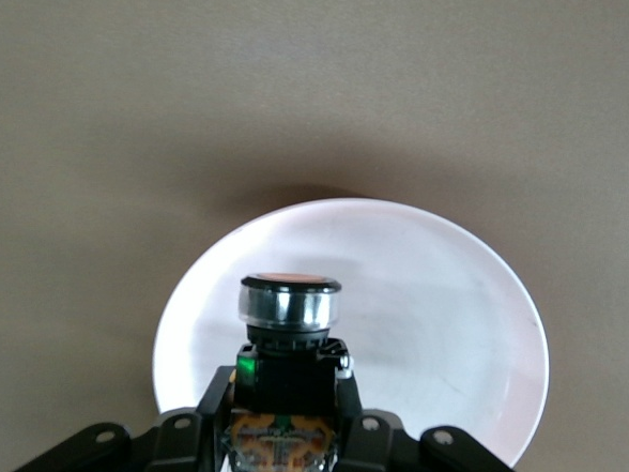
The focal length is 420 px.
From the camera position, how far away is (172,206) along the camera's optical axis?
19.3 centimetres

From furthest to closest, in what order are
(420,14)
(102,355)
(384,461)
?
(102,355) → (420,14) → (384,461)

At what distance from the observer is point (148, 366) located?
0.715ft

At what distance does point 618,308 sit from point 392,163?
132 mm

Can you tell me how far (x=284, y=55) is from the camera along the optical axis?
17.3 cm

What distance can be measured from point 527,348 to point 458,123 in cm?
10.7

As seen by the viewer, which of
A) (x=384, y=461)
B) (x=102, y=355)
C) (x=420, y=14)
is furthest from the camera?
(x=102, y=355)

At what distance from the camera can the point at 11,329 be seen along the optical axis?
0.215m

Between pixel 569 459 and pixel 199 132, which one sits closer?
pixel 199 132

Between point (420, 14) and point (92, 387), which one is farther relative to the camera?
point (92, 387)

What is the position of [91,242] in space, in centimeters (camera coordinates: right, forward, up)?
(-10.8, 20.0, -0.3)

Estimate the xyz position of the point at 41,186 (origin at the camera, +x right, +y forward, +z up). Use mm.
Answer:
(-129, 193, 23)

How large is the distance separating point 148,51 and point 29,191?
8.8 cm

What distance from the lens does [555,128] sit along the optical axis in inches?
6.96

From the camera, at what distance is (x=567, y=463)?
22.3cm

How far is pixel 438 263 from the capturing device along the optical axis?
18.5 centimetres

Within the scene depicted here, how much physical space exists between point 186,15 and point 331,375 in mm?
153

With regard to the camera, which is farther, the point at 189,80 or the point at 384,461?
the point at 189,80

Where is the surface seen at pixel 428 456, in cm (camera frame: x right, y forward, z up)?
(2.9, 10.4, -5.6)

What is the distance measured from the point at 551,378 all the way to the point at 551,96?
13.8 cm

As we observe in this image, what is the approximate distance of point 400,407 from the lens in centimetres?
21.2

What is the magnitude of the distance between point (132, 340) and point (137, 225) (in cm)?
6.3

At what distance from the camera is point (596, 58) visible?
0.169m
